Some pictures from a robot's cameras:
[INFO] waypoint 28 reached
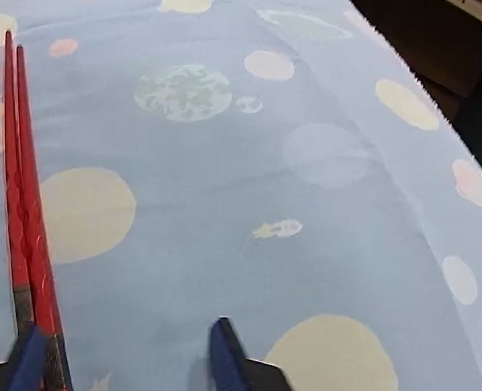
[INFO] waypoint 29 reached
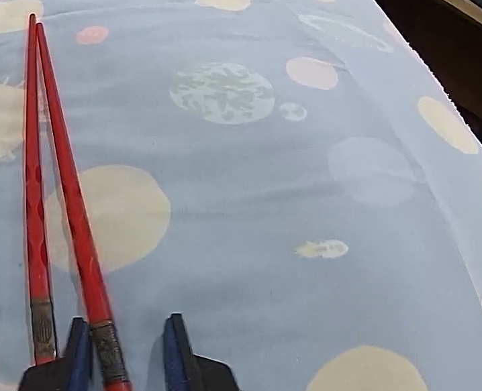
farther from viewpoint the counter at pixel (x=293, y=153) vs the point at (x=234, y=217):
The counter at pixel (x=293, y=153).
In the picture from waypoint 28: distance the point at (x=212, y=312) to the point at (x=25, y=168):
10.5 cm.
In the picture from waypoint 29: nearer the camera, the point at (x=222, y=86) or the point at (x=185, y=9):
The point at (x=222, y=86).
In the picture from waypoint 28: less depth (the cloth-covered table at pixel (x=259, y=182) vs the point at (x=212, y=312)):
The point at (x=212, y=312).
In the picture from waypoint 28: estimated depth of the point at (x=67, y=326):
13.0 cm.
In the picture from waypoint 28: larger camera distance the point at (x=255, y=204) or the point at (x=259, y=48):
The point at (x=259, y=48).
